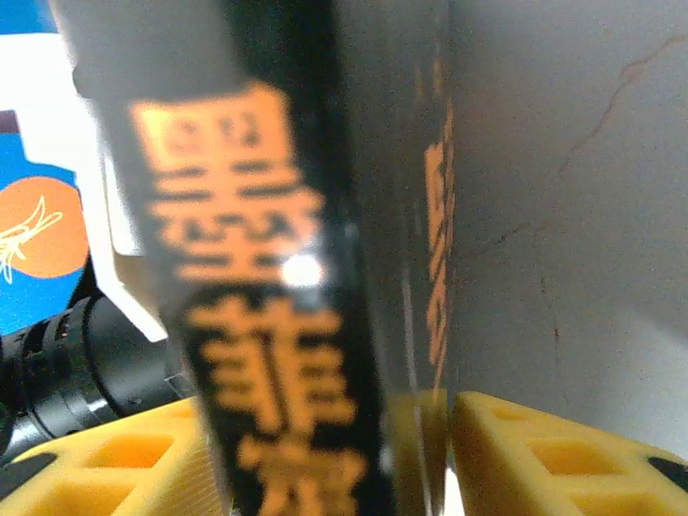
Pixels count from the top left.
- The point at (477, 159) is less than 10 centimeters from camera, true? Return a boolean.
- false
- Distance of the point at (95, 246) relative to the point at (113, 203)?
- 14 millimeters
